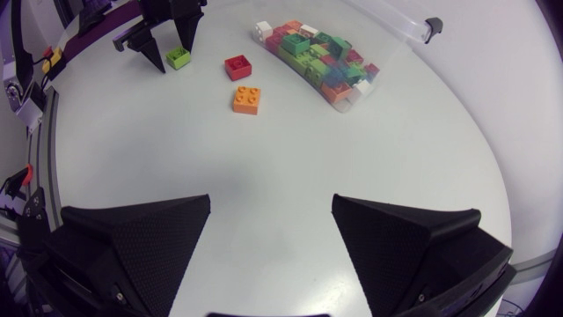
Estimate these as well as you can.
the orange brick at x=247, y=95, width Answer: Roughly 3.1 centimetres.
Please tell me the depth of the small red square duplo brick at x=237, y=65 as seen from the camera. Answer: Roughly 28.9 centimetres.
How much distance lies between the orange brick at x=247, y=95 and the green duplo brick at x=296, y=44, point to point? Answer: Roughly 10.7 centimetres.
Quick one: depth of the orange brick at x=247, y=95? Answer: Roughly 25.6 centimetres.
